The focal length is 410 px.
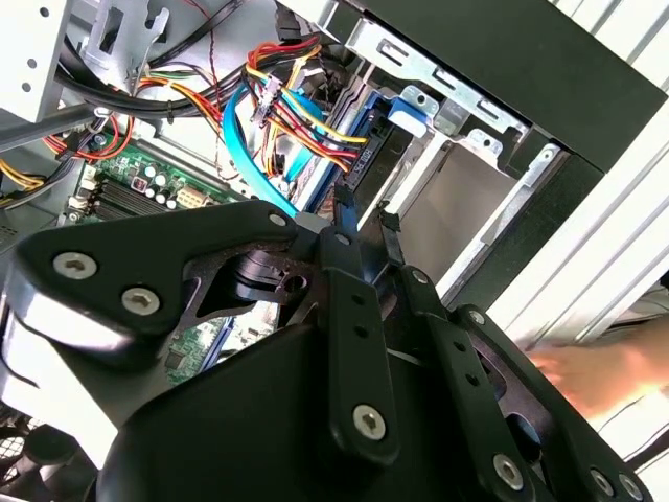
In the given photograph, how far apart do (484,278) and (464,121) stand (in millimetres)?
75

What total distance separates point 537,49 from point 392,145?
68 millimetres

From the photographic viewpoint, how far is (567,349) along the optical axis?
1.437 ft

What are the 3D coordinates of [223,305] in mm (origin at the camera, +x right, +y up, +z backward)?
(-28, -15, -106)

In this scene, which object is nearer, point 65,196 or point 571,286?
point 65,196

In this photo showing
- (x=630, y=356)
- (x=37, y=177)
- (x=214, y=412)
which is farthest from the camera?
(x=630, y=356)

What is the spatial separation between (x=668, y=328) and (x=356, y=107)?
44.0cm

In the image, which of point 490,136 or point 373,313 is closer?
point 373,313

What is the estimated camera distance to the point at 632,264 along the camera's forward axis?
404 millimetres

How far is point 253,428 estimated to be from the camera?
62 mm

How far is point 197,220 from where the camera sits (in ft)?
0.307

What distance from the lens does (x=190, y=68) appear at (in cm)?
30.9

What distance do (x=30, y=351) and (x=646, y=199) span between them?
46.0 centimetres

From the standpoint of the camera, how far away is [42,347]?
66mm

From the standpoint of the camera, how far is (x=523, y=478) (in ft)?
0.218

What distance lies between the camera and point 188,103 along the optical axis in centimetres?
27.5

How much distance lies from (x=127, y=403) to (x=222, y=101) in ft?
0.811

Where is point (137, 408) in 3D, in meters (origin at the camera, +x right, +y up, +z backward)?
(-0.030, -0.025, -0.064)

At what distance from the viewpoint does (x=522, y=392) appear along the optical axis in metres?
0.101

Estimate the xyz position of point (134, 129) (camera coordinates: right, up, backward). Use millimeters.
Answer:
(-158, 95, -326)

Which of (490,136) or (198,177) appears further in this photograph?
(198,177)

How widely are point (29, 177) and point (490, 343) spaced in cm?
33.2

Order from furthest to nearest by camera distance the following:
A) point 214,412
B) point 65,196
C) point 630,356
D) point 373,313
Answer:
point 630,356
point 65,196
point 373,313
point 214,412
